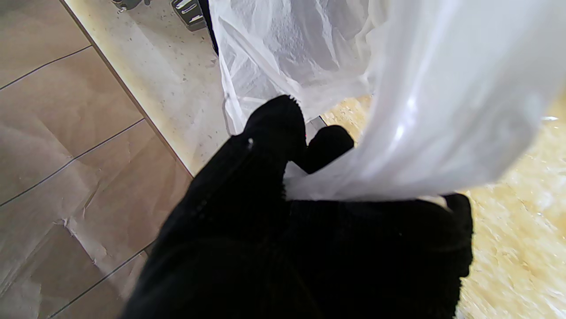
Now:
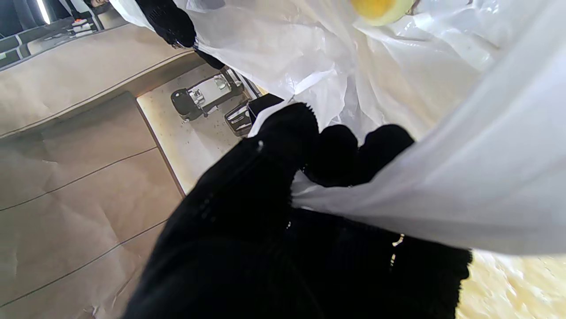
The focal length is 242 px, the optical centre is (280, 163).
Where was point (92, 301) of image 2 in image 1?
[60, 214]
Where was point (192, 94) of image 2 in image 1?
out of view
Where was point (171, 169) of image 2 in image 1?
[115, 72]
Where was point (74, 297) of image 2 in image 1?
[39, 213]
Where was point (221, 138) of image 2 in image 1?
[172, 33]
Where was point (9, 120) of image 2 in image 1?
out of view
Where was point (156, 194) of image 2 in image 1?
[104, 103]
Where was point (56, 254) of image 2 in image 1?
[3, 173]
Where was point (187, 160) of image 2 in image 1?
[134, 62]
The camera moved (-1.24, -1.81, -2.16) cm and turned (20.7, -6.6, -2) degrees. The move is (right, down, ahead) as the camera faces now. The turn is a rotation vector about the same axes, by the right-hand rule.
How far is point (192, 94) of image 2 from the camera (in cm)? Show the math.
Match in image 1: out of view, so can't triangulate
Estimated depth ≈ 77.8 cm
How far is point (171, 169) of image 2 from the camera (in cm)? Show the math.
Match in image 1: (115, 72)
Lens distortion: small
Corrected for the turn = (115, 72) rotated by (-20.7, 6.6, 2) degrees = (163, 162)
Disparity in x = 163 - 171 = -8 px, too small to triangulate
Estimated depth ≈ 65.1 cm
